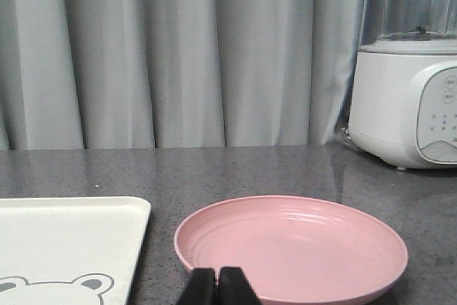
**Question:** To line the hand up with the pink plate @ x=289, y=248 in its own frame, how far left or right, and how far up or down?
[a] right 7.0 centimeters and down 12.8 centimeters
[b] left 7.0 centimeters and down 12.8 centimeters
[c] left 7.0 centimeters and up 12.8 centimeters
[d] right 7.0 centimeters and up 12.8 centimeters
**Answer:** [a] right 7.0 centimeters and down 12.8 centimeters

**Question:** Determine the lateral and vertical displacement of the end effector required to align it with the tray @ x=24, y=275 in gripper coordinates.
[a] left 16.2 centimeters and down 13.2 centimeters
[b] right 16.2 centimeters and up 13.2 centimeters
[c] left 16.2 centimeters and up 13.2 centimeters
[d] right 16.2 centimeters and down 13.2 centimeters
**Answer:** [a] left 16.2 centimeters and down 13.2 centimeters

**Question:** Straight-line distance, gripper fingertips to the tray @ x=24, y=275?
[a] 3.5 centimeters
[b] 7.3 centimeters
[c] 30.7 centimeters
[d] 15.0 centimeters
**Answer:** [c] 30.7 centimeters

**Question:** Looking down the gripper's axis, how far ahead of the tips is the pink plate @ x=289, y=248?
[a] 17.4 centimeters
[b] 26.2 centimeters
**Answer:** [b] 26.2 centimeters

